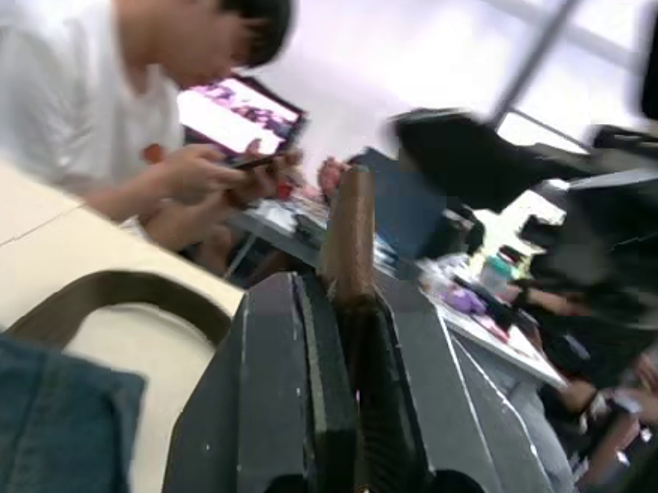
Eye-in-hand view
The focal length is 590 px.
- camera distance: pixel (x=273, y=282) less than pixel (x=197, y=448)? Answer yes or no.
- No.
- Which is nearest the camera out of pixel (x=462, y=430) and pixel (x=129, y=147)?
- The nearer one is pixel (x=462, y=430).
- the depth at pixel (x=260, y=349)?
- That's 2.7 inches.
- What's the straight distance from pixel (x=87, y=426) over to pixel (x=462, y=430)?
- ~12.9 inches
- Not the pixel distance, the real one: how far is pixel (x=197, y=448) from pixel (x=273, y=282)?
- Best guess: 1.1 inches.
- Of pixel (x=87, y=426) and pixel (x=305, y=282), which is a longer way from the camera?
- Pixel (x=87, y=426) is deeper.
